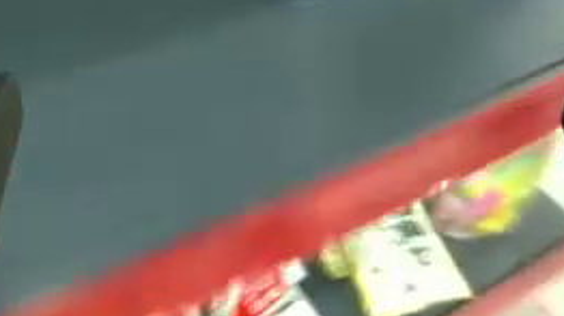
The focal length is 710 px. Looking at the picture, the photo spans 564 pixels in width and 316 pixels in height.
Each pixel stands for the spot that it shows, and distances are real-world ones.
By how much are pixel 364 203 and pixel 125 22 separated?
0.19 m

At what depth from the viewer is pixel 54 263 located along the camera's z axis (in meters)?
0.33

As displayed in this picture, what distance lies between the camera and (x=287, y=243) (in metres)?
0.38

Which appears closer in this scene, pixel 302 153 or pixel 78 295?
pixel 78 295

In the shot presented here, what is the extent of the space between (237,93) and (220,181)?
0.225ft

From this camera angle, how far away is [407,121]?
16.45 inches

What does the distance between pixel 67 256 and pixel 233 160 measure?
0.10 meters

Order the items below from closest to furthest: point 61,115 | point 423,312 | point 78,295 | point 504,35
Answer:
point 78,295 < point 61,115 < point 504,35 < point 423,312

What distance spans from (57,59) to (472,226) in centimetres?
60.0

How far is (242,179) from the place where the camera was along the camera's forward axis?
14.76 inches

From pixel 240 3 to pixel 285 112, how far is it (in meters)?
0.10

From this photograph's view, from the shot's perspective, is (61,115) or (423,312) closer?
(61,115)

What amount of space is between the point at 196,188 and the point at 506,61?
0.23 m

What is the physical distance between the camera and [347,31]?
0.47 meters

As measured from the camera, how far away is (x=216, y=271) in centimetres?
35.7

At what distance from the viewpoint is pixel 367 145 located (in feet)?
1.32

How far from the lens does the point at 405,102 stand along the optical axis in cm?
42.9

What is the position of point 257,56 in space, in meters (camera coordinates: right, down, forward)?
(-0.017, -0.064, 0.441)

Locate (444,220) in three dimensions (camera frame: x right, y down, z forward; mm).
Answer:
(195, 76, 873)

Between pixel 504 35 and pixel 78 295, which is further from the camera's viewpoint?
pixel 504 35

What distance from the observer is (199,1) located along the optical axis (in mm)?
472

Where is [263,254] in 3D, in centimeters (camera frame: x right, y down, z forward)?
(-1.1, 5.1, 37.2)

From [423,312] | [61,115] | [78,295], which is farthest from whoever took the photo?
[423,312]
